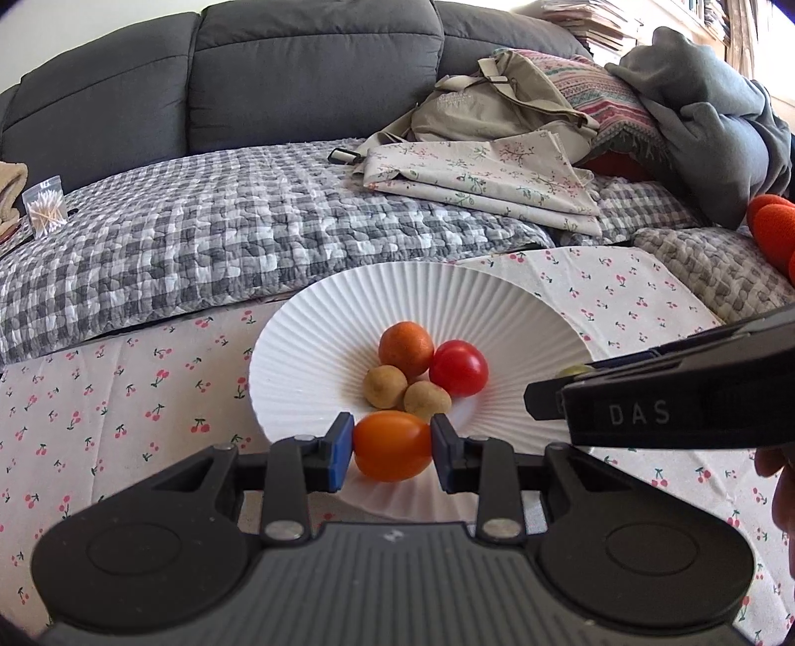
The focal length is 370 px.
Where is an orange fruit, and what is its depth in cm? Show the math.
Pixel: (392, 445)
Endpoints: (391, 410), (393, 483)
Span in pixels = √((393 − 391)² + (483 − 410)²) = 73 px
Physical span ≈ 3.1 cm
Distance = focal length × physical span / span in pixels = 370 × 3.1 / 73 = 15.7 cm
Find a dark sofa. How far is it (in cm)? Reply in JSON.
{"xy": [298, 70], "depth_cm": 62.2}
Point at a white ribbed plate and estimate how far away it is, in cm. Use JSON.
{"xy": [318, 328], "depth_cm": 25.1}
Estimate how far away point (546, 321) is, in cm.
25.4
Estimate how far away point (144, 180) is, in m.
0.52
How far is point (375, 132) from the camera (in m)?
0.70
